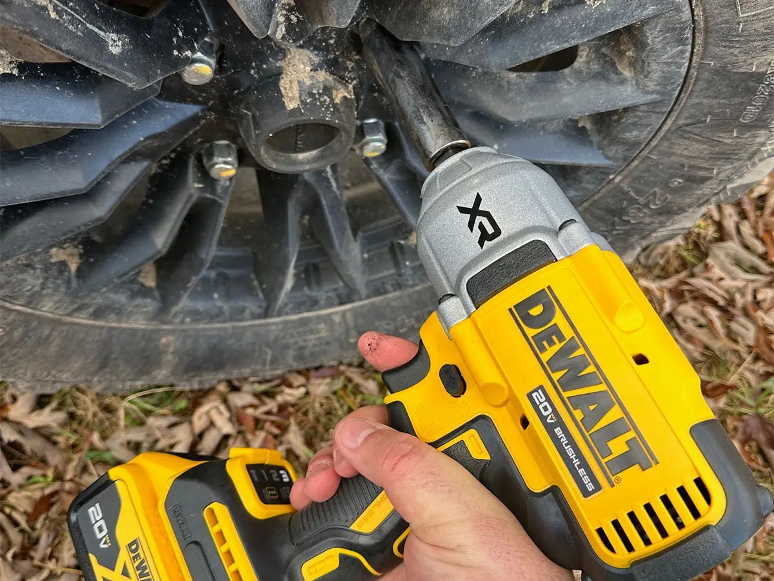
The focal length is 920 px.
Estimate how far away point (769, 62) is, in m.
0.61
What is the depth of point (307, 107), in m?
0.60
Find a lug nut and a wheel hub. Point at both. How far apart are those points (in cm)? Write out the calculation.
Lug nut: pixel (202, 63), depth ≈ 56.5 cm
Wheel hub: pixel (298, 121), depth ≈ 59.8 cm
Difference in the image plane ≈ 6.3 cm
Depth difference = 59.8 − 56.5 = 3.3 cm
Total distance = √(difference in the image plane² + depth difference²) = √(6.3² + 3.3²) = 7.1 cm
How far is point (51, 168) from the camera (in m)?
0.58
